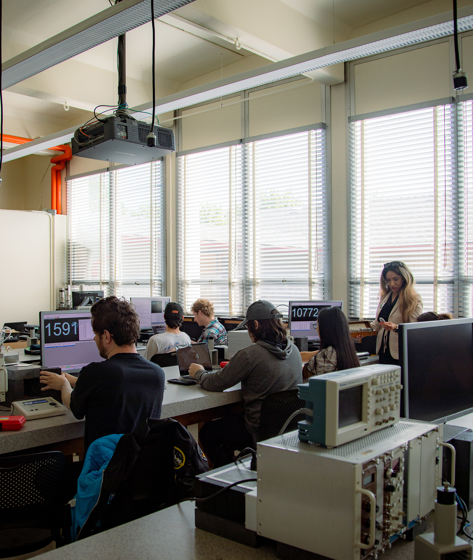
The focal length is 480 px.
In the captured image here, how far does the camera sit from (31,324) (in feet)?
22.4

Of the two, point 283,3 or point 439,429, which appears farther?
point 283,3

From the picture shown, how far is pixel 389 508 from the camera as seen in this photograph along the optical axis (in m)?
1.00

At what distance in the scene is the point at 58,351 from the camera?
9.66 ft

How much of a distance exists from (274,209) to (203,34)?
77.9 inches

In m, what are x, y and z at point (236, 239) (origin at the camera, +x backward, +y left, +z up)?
(-5.82, 0.00, 0.49)

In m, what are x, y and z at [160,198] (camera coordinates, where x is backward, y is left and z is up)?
(-6.60, 1.05, 1.12)

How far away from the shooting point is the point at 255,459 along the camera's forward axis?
1296 mm

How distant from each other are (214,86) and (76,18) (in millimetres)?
1880

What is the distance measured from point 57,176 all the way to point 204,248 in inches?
141

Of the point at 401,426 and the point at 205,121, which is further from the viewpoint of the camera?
the point at 205,121

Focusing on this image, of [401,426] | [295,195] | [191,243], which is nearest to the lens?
[401,426]

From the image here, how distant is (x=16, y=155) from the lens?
627 centimetres

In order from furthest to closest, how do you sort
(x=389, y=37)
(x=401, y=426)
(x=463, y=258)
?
(x=463, y=258)
(x=389, y=37)
(x=401, y=426)

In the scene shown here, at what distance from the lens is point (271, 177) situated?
17.9 ft

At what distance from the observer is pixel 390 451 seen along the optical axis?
1.02 metres

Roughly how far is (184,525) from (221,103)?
17.9 ft

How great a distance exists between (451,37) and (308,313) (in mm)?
2673

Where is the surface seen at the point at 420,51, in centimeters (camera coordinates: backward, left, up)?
(-440, -169, 209)

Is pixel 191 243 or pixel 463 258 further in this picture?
pixel 191 243

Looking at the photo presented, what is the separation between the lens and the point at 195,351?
3.07 meters

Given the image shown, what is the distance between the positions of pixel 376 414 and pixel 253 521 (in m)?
0.37

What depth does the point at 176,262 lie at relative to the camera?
647 centimetres
